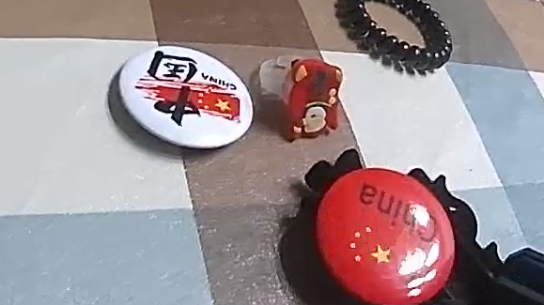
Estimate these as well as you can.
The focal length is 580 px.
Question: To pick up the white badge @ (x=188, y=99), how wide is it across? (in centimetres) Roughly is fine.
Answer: 4 centimetres

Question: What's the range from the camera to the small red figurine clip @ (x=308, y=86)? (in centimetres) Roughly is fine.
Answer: 18 centimetres

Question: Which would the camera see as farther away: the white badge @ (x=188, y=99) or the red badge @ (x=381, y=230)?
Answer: the white badge

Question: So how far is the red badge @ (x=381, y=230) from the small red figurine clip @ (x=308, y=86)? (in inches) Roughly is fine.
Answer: 2 inches

